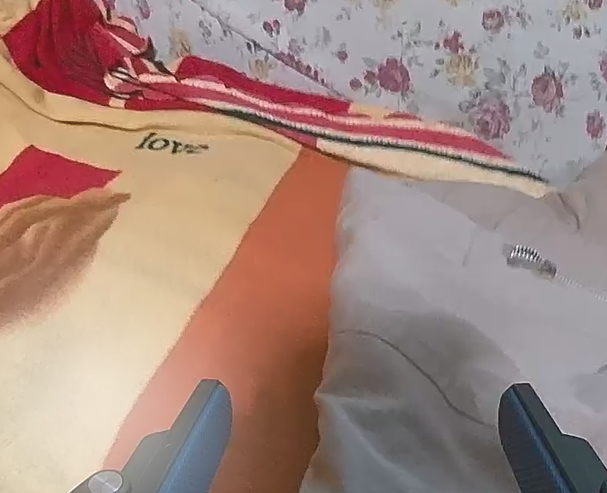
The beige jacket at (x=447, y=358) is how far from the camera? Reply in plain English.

That's 155 millimeters.

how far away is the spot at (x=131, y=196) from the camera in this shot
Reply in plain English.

234 millimeters from the camera.

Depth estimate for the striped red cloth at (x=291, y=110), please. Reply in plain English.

The camera is 321 millimeters from the striped red cloth at (x=291, y=110).

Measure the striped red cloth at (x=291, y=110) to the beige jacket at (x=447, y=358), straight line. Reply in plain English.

220 millimeters

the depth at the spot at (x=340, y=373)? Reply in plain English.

148 millimeters from the camera.

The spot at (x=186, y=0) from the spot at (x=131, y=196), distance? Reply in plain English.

Around 202 millimeters, point to point.

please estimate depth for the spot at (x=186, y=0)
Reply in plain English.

About 341 millimeters.

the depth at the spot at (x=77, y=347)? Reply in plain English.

Approximately 162 millimeters.

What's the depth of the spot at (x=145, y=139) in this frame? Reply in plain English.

Estimated at 303 millimeters.

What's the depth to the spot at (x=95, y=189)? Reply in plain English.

Close to 249 millimeters.

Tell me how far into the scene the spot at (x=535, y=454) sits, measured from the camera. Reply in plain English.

Approximately 82 millimeters.

